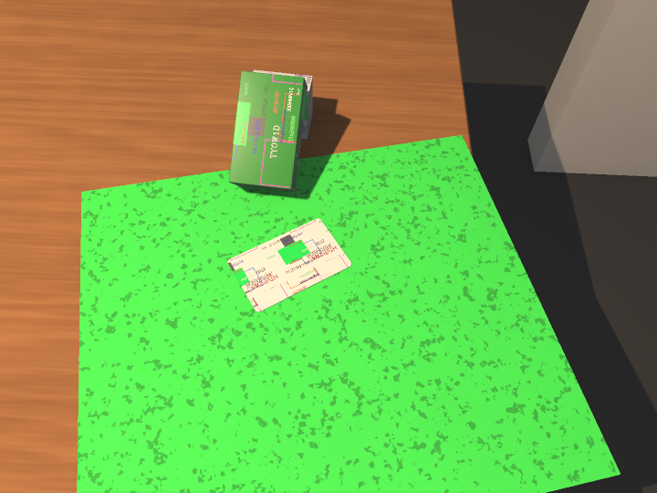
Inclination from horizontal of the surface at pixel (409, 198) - 0°
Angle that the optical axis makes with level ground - 57°
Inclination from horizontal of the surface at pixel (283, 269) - 0°
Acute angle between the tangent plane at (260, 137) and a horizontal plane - 35°
